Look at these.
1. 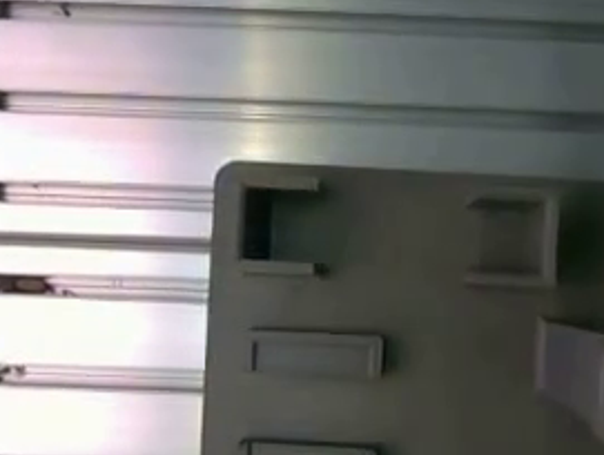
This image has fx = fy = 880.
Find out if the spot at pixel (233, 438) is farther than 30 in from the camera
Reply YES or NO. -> NO
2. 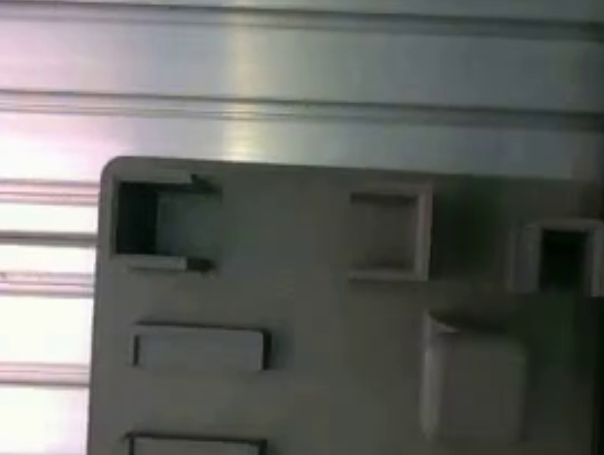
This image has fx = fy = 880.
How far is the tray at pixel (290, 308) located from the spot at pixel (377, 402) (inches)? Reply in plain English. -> Taking depth into account, the tray at pixel (290, 308) and the spot at pixel (377, 402) are 2.1 in apart.
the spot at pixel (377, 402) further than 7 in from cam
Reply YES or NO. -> YES
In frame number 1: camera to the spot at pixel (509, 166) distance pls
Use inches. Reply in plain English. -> The camera sees the spot at pixel (509, 166) at a depth of 14.9 in.
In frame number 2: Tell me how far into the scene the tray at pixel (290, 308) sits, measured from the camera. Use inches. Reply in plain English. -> The distance from the camera to the tray at pixel (290, 308) is 14.9 in.
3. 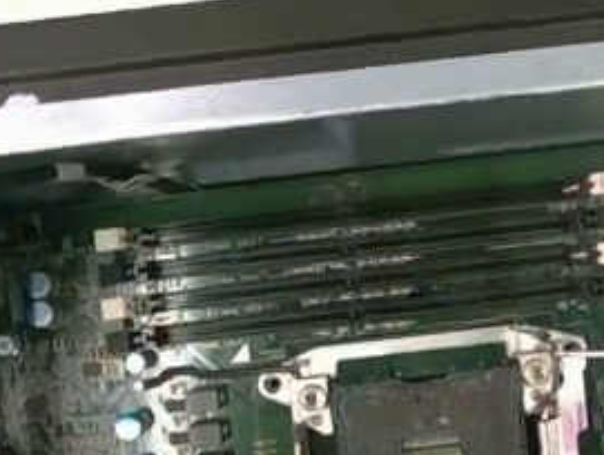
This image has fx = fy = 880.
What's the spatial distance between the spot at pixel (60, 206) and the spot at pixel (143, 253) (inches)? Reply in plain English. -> Straight-line distance, the spot at pixel (60, 206) to the spot at pixel (143, 253): 1.3 in.
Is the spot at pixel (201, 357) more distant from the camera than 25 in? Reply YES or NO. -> NO
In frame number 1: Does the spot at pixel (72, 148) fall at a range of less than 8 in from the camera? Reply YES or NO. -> NO
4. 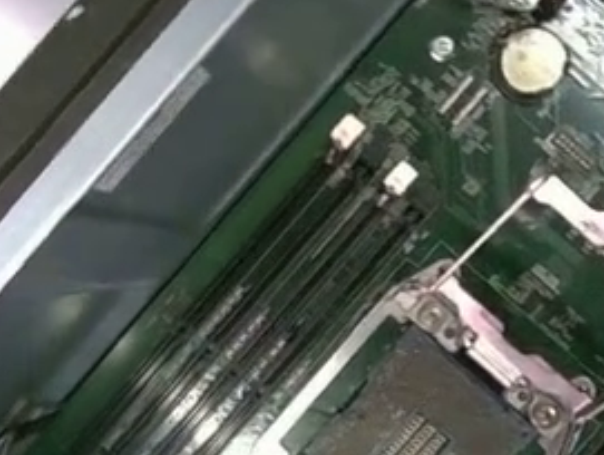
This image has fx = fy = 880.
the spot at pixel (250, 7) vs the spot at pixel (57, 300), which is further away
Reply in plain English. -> Checking the spot at pixel (250, 7) against the spot at pixel (57, 300), the farther from the camera turns out to be the spot at pixel (57, 300).
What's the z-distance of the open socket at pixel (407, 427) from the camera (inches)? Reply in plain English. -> The open socket at pixel (407, 427) has a depth from the camera of 10.6 in.
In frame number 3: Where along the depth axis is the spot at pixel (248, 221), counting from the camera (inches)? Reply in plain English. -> From where the picture was taken, the spot at pixel (248, 221) is about 11.0 in away.
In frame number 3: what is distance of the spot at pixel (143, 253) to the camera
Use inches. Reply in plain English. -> The range from the camera to the spot at pixel (143, 253) is 10.9 in.
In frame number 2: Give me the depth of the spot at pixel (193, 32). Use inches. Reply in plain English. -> The camera sees the spot at pixel (193, 32) at a depth of 15.5 in.
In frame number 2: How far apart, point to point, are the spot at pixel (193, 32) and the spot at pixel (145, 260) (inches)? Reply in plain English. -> In the real scene, the spot at pixel (193, 32) and the spot at pixel (145, 260) are separated by 4.3 in, point to point.
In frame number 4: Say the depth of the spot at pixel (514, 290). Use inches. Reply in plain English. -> The range from the camera to the spot at pixel (514, 290) is 10.7 in.
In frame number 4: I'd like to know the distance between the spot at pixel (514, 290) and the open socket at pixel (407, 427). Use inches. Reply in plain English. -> The distance of the spot at pixel (514, 290) from the open socket at pixel (407, 427) is about 2.1 in.
